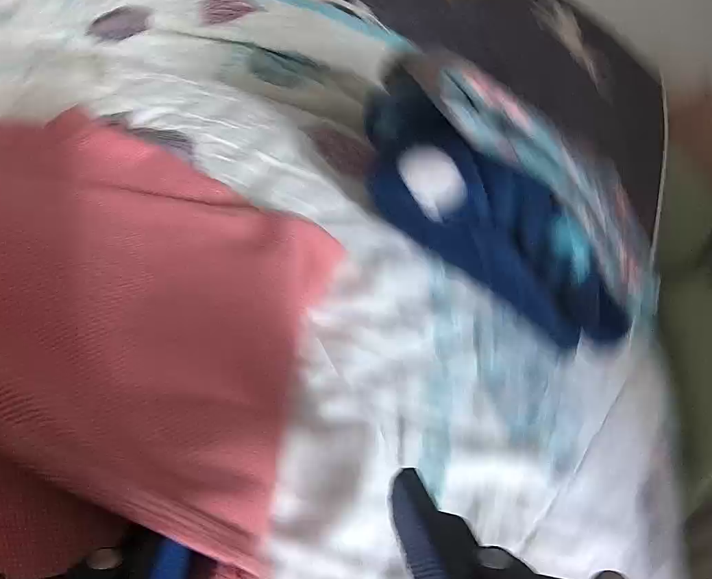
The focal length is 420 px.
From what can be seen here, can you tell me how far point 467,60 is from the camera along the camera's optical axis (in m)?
0.702

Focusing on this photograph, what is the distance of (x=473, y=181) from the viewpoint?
21.7 centimetres

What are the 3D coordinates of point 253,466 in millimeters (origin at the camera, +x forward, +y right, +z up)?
(111, -29, -50)

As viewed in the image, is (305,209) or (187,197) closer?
(187,197)

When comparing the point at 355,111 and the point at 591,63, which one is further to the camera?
the point at 591,63

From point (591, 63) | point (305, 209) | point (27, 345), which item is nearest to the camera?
point (27, 345)

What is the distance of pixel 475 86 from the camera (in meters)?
0.179

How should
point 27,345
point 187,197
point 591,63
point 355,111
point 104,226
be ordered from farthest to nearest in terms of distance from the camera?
point 591,63 → point 355,111 → point 187,197 → point 104,226 → point 27,345

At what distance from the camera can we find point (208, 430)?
0.363 feet

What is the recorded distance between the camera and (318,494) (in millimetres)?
120

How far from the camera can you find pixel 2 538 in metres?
0.063

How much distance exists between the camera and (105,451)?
8.8cm

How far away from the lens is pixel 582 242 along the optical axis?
0.225m

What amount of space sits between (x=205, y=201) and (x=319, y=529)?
145mm

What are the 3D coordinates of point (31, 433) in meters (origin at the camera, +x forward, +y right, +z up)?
(0.081, -0.083, -0.034)

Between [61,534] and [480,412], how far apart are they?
0.171 m

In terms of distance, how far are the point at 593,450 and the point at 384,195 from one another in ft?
0.687

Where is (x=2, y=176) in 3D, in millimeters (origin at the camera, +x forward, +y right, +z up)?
(140, -156, 62)

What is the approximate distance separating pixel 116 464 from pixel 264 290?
0.282 feet

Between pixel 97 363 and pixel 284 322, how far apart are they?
7.0cm

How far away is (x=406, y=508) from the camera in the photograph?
9.8 cm

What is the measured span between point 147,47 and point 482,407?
597mm

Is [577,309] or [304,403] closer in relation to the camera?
[304,403]
